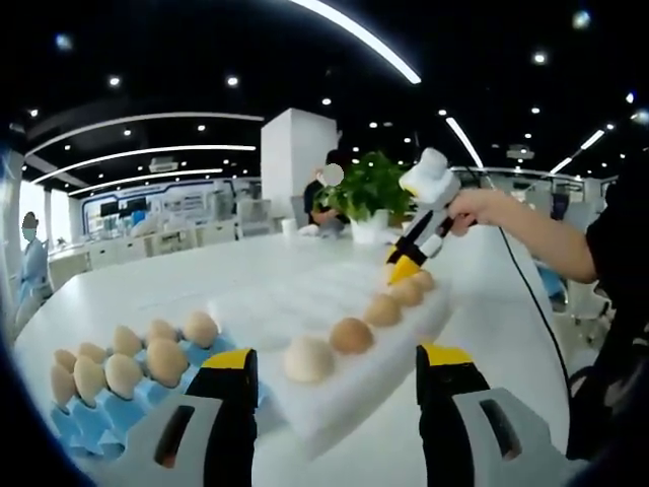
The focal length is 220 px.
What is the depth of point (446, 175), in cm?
26.2
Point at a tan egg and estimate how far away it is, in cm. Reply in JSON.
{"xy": [167, 364], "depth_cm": 11.8}
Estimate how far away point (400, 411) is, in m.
0.130
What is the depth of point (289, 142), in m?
3.207
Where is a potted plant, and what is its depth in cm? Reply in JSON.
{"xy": [370, 197], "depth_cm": 68.1}
